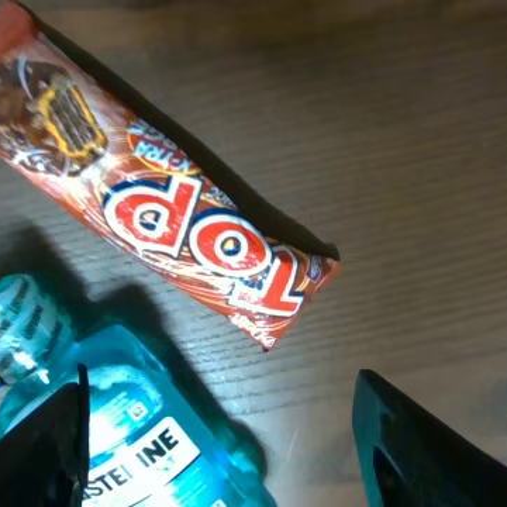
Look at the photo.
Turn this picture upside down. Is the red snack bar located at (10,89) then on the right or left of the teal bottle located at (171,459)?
right
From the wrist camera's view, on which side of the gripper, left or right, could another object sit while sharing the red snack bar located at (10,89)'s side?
left
